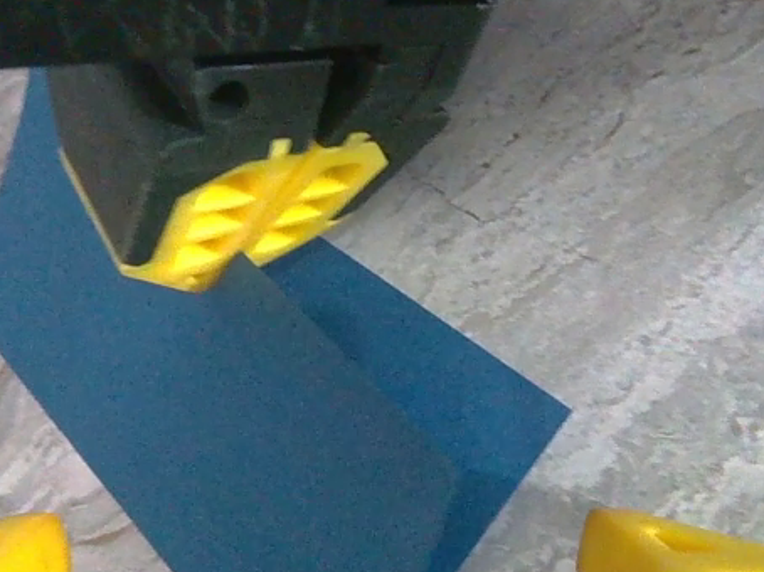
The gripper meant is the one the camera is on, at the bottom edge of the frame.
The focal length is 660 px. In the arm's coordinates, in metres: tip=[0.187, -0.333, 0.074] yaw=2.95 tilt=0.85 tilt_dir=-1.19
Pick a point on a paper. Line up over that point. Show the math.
Paper: at (253, 453)
Spot straight below the gripper: (413, 530)
Error right in the picture ≈ -0.041 m
Error up in the picture ≈ 0.015 m
Picture right, in the arm's axes = (cos(yaw), sin(yaw)) = (cos(2.95), sin(2.95)) = (-0.982, 0.190)
Picture up, in the arm's axes = (-sin(yaw), cos(yaw)) = (-0.190, -0.982)
Move = error right × picture right + error up × picture up = -0.041 × (-0.982, 0.190) + 0.015 × (-0.190, -0.982) = (0.037, -0.023) m
Target = tip + move = (0.187, -0.333) + (0.037, -0.023) = (0.224, -0.356) m
Distance to move = √(0.037² + (-0.023)²) = 0.044 m
Already lined up (within 0.02 m)? 0.044 ≥ 0.02, so no
